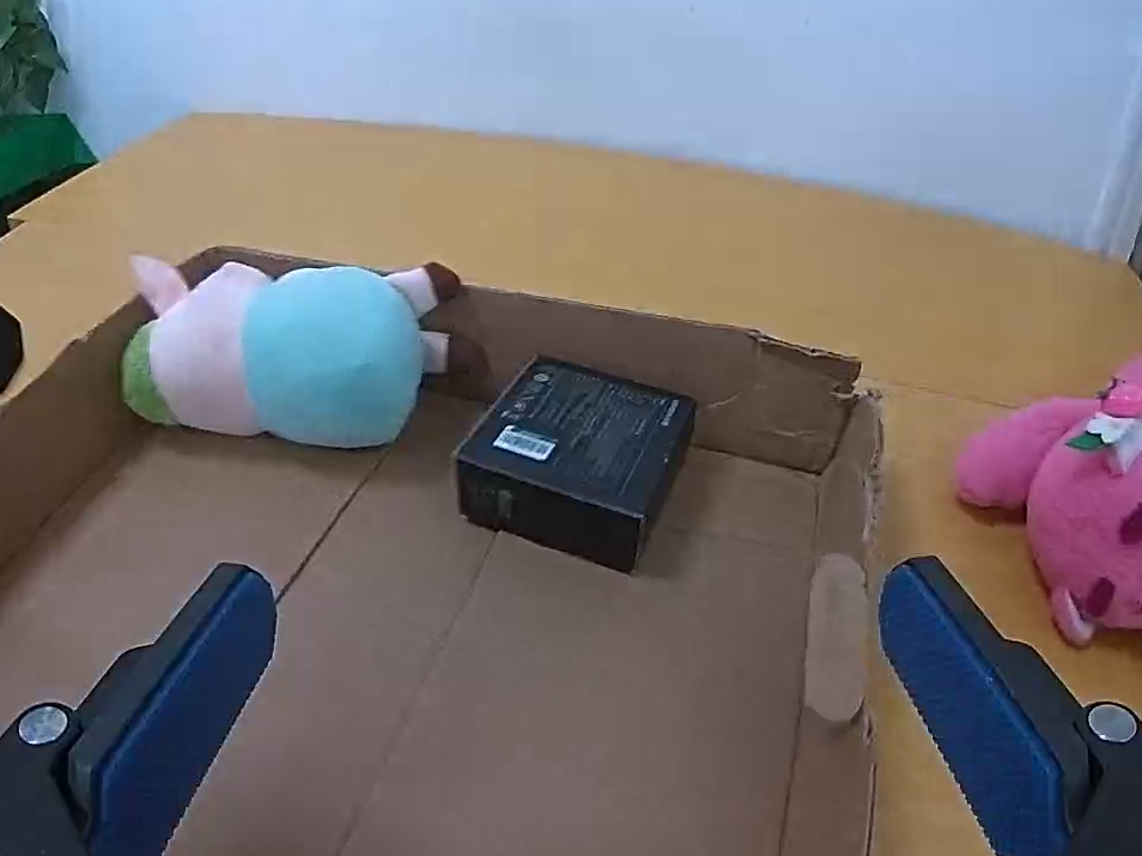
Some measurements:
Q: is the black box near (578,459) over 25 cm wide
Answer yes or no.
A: No.
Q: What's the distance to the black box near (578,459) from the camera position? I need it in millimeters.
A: Roughly 354 mm.
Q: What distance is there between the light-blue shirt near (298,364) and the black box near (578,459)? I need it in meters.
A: The distance is about 0.153 m.
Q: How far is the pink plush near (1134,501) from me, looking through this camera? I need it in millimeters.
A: Its depth is about 278 mm.
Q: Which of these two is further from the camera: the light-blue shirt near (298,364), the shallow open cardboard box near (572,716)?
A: The light-blue shirt is further.
